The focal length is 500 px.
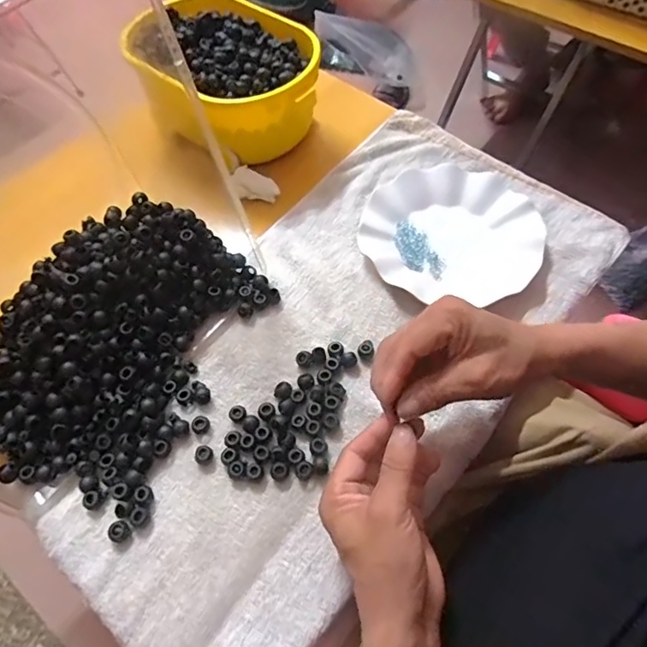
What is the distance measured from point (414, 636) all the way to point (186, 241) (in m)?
0.367

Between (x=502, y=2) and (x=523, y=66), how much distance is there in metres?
0.689

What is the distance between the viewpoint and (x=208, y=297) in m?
0.479

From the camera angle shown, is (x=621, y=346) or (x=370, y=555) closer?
(x=370, y=555)

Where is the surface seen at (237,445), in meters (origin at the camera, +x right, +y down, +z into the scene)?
(-0.073, 0.103, 0.420)

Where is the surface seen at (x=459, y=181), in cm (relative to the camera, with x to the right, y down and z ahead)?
(15.7, -16.5, 57.3)

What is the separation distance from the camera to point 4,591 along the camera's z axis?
0.828 metres

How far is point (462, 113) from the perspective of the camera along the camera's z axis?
1495 mm

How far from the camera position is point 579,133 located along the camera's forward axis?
150.9cm

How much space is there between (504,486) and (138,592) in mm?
321

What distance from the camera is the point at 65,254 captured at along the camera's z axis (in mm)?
453

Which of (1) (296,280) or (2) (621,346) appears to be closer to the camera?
(2) (621,346)

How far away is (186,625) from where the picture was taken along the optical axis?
36.2cm

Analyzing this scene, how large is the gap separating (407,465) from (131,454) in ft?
0.767

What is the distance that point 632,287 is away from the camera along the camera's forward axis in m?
1.050

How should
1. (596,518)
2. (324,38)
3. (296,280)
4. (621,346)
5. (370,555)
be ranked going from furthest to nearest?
1. (324,38)
2. (296,280)
3. (596,518)
4. (621,346)
5. (370,555)

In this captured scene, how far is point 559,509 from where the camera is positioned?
16.92 inches

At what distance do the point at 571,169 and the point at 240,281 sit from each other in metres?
1.487

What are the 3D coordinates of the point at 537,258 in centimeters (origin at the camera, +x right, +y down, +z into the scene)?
(21.9, -6.7, 50.8)

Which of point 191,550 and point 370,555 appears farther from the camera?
point 191,550

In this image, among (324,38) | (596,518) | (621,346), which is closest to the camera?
(621,346)

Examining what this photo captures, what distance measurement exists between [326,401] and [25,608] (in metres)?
0.742

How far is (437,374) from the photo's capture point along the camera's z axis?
345 mm
